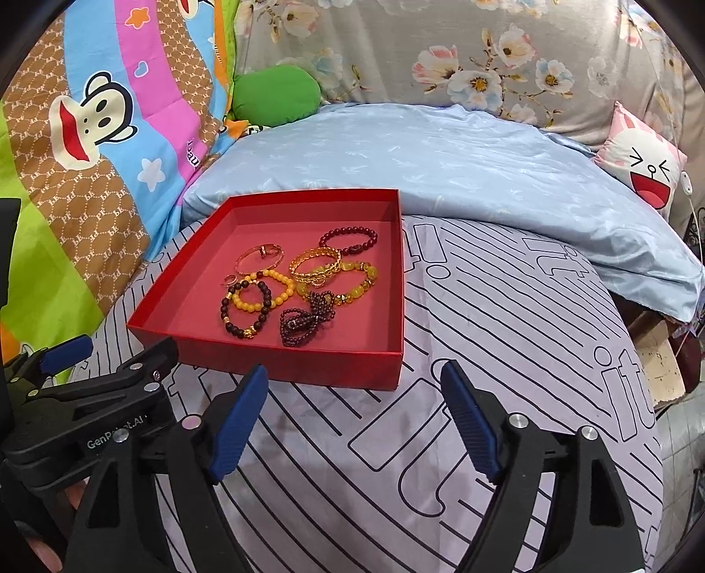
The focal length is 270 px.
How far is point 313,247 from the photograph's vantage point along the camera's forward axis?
32.7cm

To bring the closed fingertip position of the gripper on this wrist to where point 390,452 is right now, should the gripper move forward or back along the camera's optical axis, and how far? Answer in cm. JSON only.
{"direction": "forward", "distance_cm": 3.2}

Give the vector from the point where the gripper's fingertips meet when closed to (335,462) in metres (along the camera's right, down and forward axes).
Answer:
(-0.013, 0.074, 0.029)

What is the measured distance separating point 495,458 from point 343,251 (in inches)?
10.77

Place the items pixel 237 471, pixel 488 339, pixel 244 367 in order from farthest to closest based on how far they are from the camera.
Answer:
pixel 488 339, pixel 244 367, pixel 237 471

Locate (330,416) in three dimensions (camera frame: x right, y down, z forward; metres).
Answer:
(-0.017, 0.086, 0.182)

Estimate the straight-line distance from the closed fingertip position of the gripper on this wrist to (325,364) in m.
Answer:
0.05

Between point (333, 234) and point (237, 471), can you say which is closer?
point (237, 471)

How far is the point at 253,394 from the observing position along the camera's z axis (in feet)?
0.31

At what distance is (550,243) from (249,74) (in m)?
1.08

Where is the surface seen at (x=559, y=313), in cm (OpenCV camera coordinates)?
(21.8, 1.7, 22.9)

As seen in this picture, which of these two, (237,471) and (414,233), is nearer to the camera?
(237,471)

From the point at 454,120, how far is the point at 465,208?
25.58 inches

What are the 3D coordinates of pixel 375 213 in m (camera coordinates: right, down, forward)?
(0.029, -0.110, 0.348)

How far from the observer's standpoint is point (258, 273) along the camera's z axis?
290mm

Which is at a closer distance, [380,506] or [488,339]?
[380,506]

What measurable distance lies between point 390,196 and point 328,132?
447mm

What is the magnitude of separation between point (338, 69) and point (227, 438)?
118.0cm

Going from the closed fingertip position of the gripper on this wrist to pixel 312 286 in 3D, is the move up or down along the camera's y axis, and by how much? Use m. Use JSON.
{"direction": "up", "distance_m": 0.047}

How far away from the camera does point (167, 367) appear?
118 millimetres

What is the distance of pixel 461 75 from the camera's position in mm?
717

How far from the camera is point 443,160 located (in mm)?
450

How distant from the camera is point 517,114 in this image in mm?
774

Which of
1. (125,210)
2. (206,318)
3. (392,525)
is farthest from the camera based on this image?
(125,210)

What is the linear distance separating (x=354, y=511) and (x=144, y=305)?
25.3cm

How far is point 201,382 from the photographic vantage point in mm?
203

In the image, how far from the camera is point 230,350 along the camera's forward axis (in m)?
0.18
